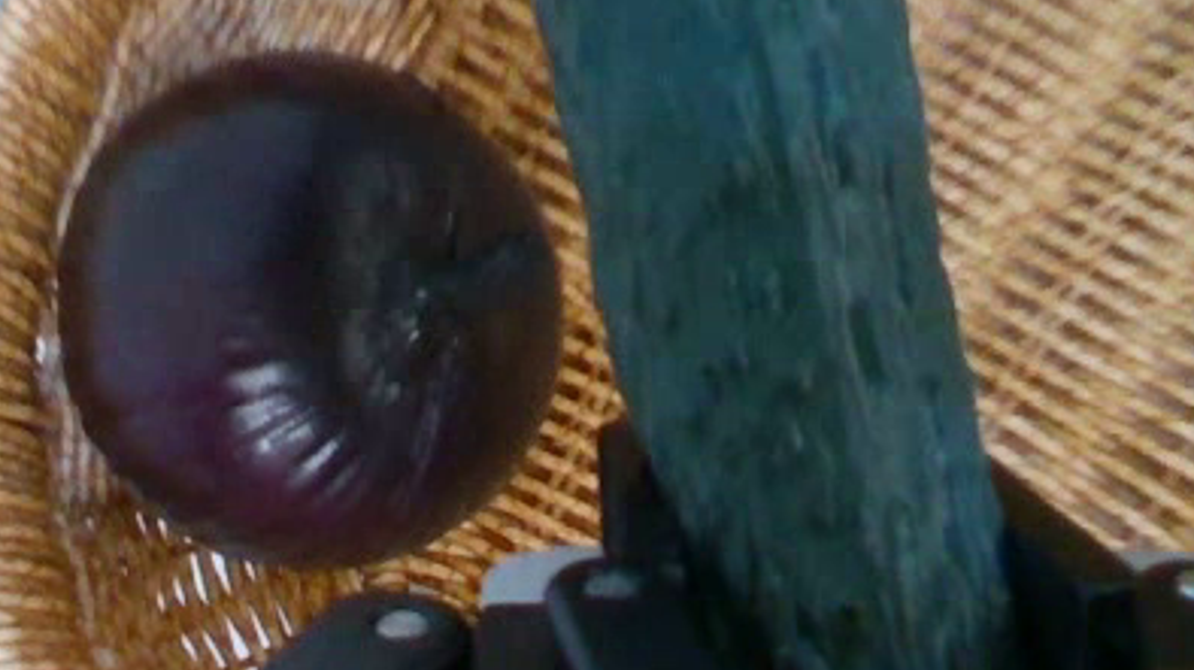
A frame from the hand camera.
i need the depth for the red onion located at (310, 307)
~26.2 cm
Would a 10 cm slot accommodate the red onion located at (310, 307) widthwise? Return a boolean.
True
